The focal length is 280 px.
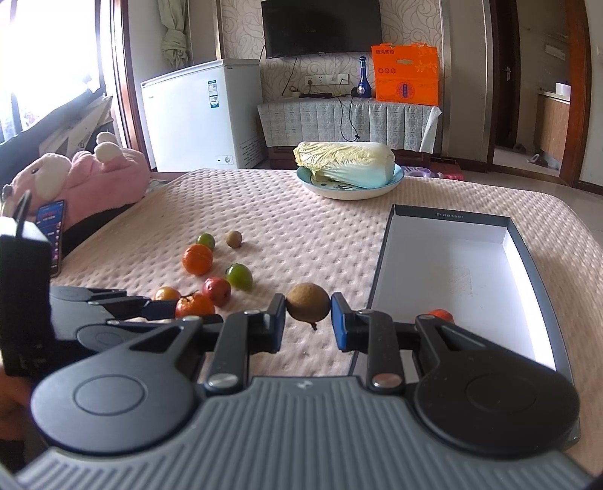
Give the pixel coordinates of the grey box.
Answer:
(377,264)

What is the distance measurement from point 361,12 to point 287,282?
207.6 cm

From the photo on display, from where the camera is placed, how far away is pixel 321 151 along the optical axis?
505mm

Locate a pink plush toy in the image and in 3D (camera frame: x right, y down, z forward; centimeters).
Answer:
(94, 177), at (-42.5, -10.8, 43.6)

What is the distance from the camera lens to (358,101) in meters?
1.61

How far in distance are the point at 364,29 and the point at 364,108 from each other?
2.258 ft

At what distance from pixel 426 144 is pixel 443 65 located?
0.69m

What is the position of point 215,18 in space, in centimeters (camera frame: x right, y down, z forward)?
(-79.6, -186.9, 183.2)

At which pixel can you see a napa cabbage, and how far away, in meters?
(345,164), 0.479 meters

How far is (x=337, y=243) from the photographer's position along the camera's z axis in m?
0.37

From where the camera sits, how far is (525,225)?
359 mm

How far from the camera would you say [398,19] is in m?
1.53

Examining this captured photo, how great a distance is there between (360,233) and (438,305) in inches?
6.42

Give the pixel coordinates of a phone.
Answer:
(51, 234)

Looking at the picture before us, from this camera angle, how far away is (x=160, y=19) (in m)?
1.75

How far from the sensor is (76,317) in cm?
13.8

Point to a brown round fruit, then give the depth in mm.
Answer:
[308, 302], 131 mm

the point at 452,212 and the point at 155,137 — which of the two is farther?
the point at 155,137

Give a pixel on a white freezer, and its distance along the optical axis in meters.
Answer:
[196,113], 1.739 meters

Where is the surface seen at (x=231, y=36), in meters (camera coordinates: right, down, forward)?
(-0.656, -1.702, 1.942)

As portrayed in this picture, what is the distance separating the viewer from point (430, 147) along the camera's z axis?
5.223 feet

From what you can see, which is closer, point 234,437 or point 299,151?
point 234,437

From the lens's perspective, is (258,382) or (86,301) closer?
(258,382)
